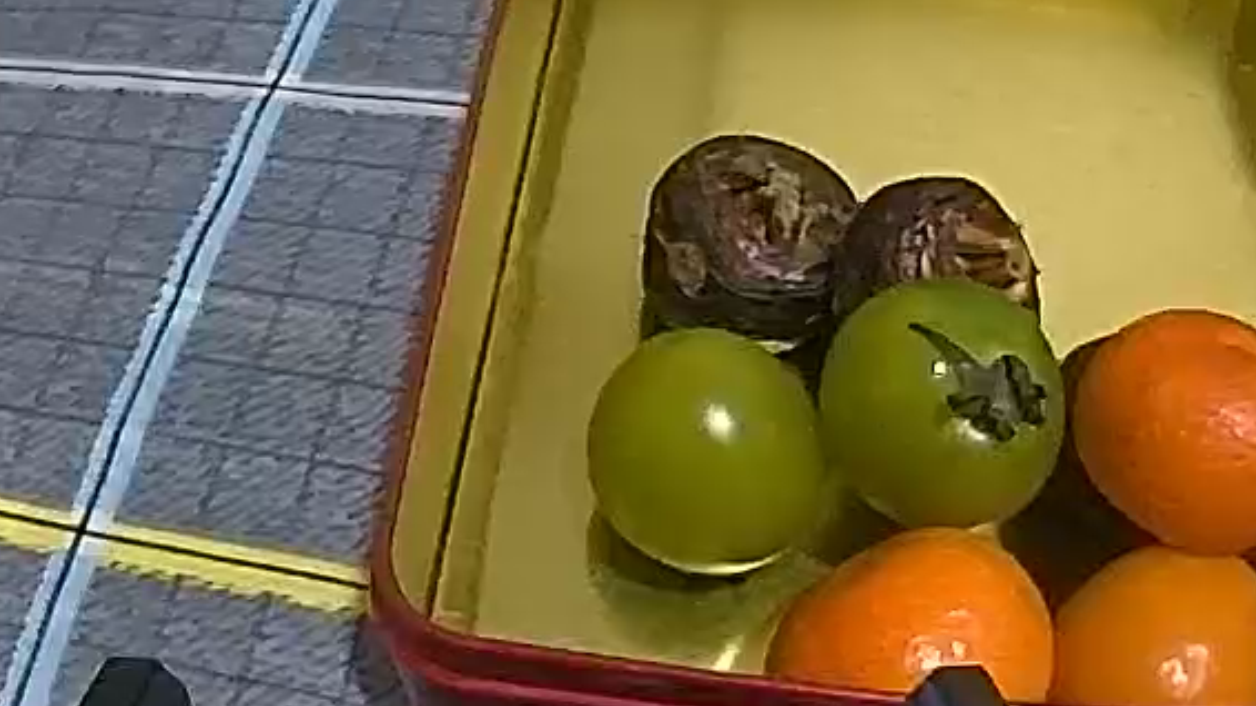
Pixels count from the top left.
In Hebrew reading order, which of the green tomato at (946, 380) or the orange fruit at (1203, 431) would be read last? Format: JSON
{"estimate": "the green tomato"}
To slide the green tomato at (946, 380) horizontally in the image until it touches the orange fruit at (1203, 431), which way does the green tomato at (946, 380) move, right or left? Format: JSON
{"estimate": "right"}
